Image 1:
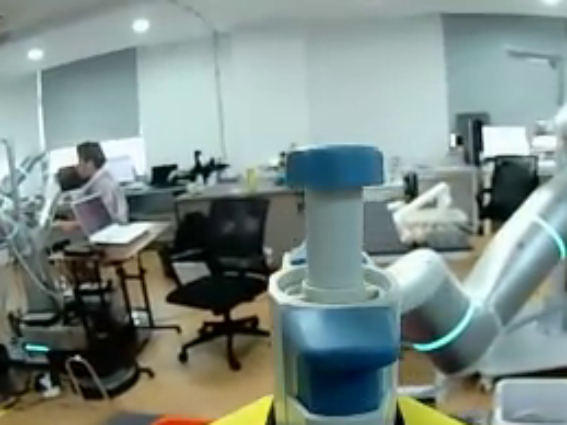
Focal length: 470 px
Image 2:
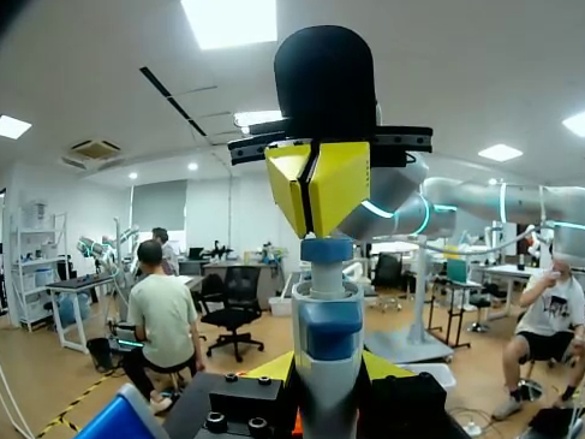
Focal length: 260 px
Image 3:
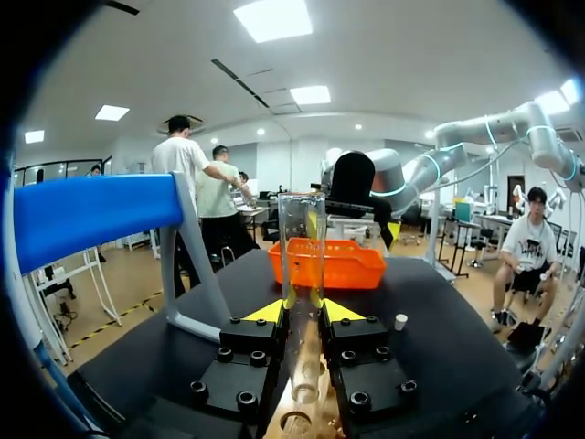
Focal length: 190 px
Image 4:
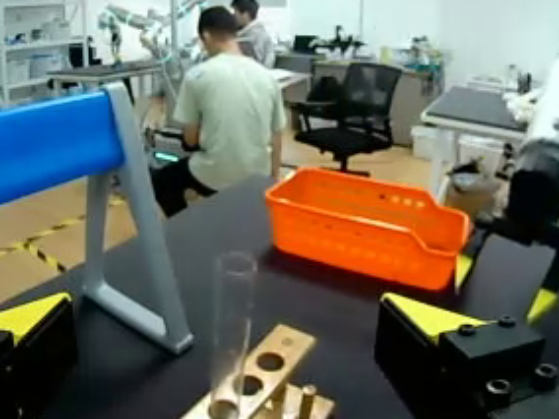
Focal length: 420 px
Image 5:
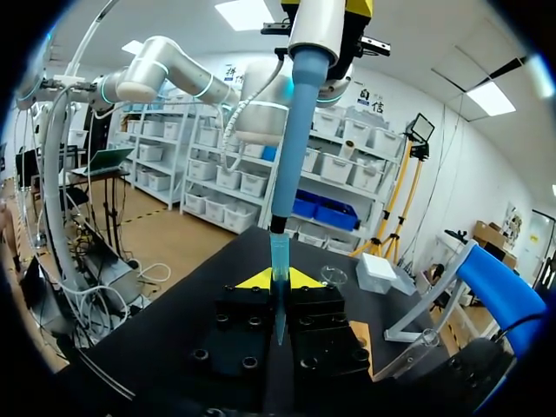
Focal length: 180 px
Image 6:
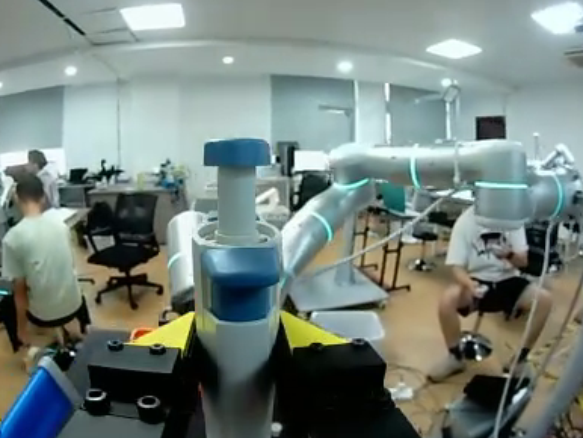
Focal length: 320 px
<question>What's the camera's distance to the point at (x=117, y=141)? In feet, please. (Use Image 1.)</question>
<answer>18.2 feet.</answer>
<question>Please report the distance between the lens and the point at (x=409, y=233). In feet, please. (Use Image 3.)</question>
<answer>14.2 feet.</answer>
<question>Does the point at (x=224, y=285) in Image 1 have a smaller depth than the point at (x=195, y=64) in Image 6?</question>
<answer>Yes.</answer>
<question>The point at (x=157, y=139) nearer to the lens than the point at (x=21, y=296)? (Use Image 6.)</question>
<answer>No.</answer>
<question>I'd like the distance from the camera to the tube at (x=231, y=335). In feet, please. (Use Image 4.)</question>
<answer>0.7 feet.</answer>
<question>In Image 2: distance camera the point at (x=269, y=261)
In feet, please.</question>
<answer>13.3 feet.</answer>
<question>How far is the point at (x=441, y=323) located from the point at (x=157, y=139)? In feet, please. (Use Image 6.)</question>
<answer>15.5 feet.</answer>
